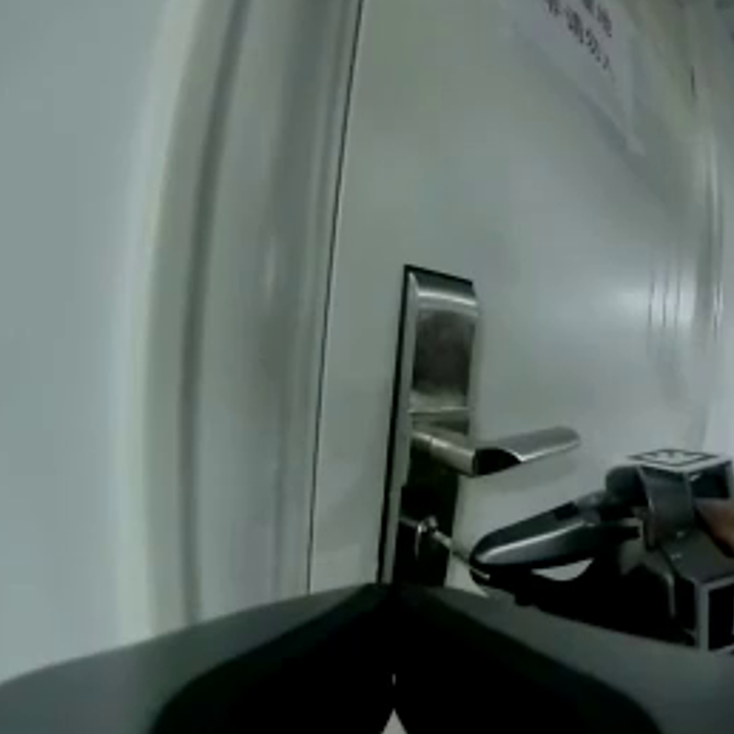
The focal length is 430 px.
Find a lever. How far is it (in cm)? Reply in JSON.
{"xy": [470, 456], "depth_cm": 28.3}
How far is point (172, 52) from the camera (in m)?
0.167
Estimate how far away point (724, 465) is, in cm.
25.3
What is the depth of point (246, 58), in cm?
18.7
